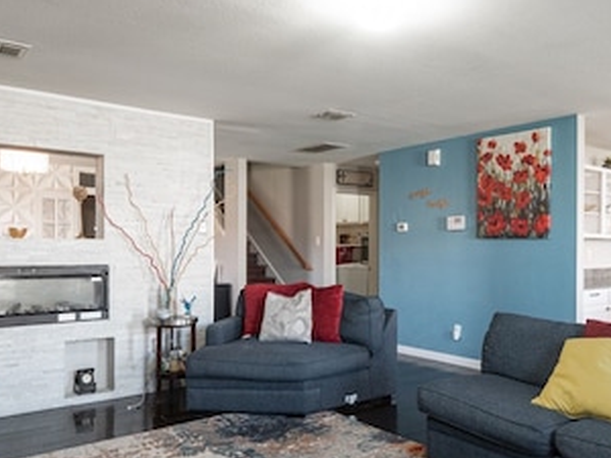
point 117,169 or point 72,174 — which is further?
point 72,174

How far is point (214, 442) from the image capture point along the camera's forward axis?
3.50 metres

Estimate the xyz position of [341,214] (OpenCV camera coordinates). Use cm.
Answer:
(61, -22, 954)

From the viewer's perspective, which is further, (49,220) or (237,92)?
(49,220)

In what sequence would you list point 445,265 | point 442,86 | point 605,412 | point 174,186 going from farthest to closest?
point 445,265 > point 174,186 > point 442,86 > point 605,412

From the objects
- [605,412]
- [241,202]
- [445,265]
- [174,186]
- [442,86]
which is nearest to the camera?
[605,412]

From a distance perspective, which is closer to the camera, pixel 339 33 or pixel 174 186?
pixel 339 33

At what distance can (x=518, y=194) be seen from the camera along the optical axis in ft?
17.7

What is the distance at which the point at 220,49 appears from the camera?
3432mm

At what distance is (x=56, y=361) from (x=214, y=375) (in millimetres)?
1293

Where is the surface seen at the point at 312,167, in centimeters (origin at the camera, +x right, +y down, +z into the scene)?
(12, -85, 823)

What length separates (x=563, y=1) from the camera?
2643 mm

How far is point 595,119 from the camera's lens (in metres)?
5.09

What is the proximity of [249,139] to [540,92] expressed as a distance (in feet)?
10.2

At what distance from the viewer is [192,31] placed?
3.15 meters

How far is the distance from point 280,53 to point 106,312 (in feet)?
8.40

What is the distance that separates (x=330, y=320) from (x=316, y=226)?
11.8 ft

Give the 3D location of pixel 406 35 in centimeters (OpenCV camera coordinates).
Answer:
(55, -104, 313)

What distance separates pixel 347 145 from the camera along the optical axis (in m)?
6.56

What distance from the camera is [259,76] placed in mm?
3962

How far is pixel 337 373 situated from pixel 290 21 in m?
2.42

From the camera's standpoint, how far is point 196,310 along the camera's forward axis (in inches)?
208

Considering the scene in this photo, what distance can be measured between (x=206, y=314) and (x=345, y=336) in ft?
4.75
